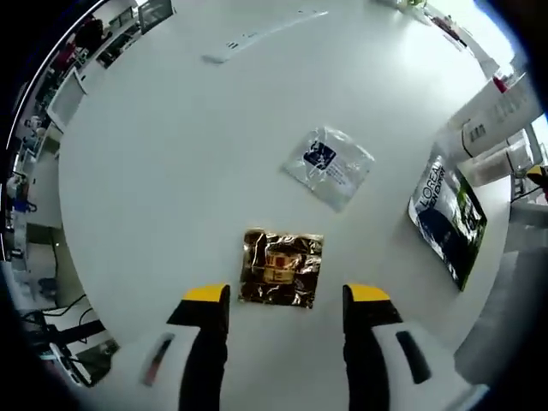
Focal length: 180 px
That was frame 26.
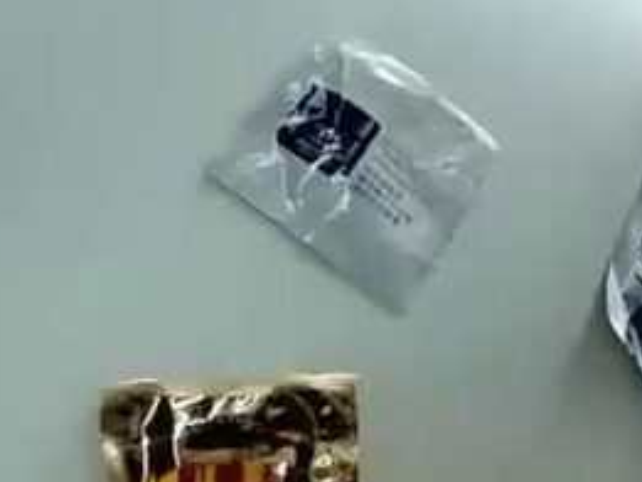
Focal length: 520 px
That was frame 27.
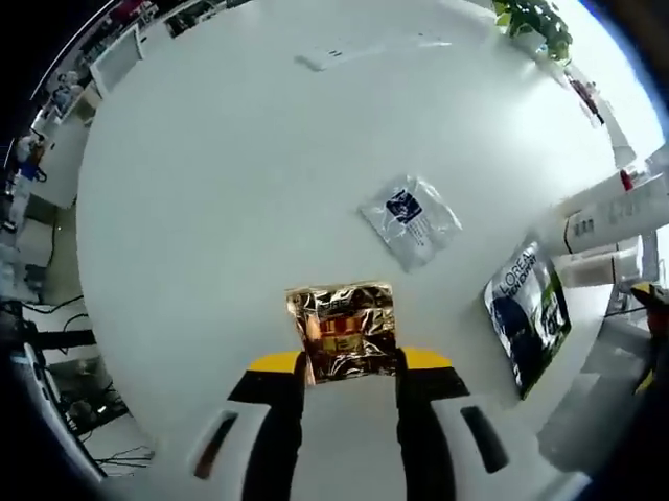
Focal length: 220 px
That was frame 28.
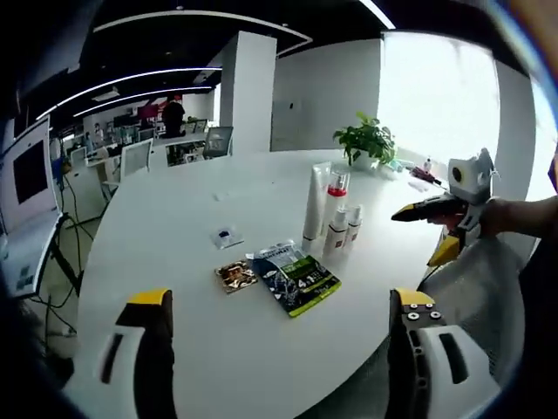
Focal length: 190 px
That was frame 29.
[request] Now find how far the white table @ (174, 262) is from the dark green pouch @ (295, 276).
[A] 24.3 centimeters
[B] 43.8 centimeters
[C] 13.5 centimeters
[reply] A
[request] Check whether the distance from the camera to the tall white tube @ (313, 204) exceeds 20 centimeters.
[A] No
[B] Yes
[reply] B
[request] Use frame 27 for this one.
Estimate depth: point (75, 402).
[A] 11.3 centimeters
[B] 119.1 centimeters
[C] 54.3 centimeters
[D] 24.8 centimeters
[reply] A
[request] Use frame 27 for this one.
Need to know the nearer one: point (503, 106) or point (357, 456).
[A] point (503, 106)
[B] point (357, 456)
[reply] B
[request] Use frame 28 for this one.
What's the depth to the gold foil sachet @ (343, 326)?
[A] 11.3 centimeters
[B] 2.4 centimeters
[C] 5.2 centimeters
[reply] A
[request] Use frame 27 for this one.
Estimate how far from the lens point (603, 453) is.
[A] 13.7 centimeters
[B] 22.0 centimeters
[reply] A
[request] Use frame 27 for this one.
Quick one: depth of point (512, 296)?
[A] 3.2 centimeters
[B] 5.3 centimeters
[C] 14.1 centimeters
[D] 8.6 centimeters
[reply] C
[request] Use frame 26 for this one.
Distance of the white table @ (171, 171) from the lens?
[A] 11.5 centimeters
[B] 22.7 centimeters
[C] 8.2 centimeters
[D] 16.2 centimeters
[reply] D
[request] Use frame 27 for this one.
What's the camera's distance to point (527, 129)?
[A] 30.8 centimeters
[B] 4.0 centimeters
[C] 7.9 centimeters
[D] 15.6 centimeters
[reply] D
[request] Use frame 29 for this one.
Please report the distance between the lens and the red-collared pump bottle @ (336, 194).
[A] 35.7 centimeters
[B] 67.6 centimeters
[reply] A
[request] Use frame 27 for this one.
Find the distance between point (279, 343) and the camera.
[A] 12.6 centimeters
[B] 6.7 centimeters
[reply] A
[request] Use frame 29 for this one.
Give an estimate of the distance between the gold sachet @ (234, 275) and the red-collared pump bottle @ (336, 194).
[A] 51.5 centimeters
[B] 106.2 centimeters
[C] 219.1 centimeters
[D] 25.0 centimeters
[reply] D
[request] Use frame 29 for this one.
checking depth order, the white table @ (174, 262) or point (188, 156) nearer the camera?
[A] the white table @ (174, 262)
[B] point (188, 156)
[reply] A
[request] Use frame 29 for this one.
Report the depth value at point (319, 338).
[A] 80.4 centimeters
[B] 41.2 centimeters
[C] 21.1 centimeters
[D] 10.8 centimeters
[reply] C
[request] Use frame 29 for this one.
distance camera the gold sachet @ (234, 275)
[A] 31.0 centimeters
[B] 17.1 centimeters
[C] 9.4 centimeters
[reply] A
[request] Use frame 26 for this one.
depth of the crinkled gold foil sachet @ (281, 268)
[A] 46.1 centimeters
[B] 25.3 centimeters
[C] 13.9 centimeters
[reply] C
